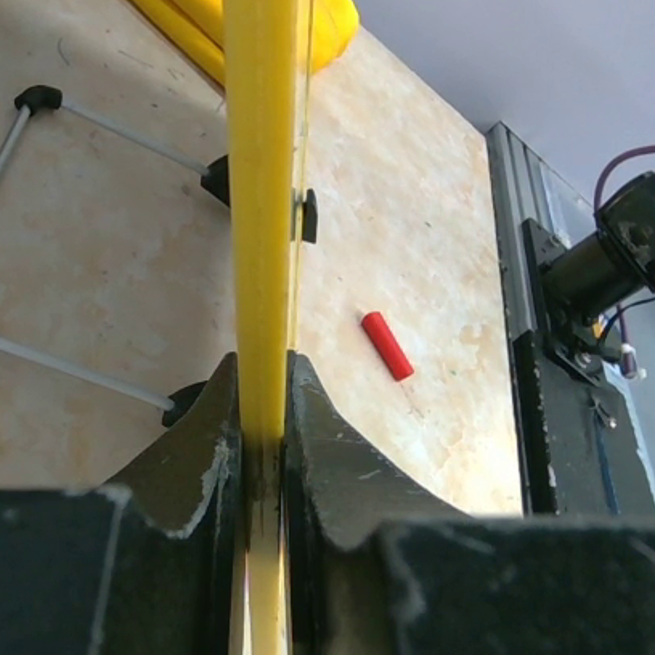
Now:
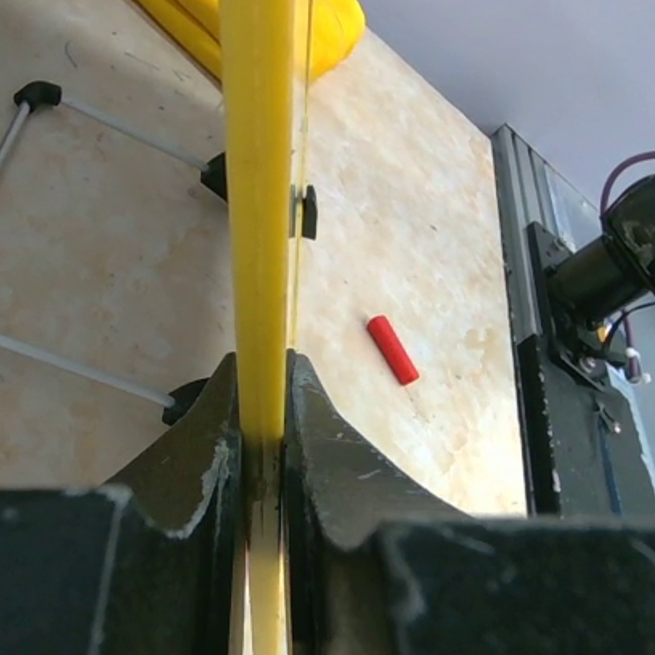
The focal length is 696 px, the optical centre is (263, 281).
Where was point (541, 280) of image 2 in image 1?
[536, 276]
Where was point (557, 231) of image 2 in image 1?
[552, 228]
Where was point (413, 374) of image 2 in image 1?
[408, 370]
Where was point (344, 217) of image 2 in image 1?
[338, 214]
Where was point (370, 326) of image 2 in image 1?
[364, 322]
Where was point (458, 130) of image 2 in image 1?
[452, 128]
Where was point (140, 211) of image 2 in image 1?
[133, 208]
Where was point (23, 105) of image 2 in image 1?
[23, 109]
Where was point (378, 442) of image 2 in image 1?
[373, 437]
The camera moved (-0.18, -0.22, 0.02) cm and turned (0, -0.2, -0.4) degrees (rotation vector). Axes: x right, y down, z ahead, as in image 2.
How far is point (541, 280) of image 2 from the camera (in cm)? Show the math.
Match in image 1: (536, 276)
Lens distortion: small
With the camera's turn undone = (536, 276) rotated by (0, 0.2, 0.4) degrees = (539, 278)
Disparity in x = 539 - 541 = -2 px, too small to triangulate
Depth: about 59.6 cm
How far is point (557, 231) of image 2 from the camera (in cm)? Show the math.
Match in image 1: (552, 228)
Lens distortion: small
With the camera's turn undone = (552, 228) rotated by (0, 0.2, 0.4) degrees = (555, 230)
Disparity in x = 555 - 557 = -2 px, too small to triangulate
Depth: about 73.7 cm
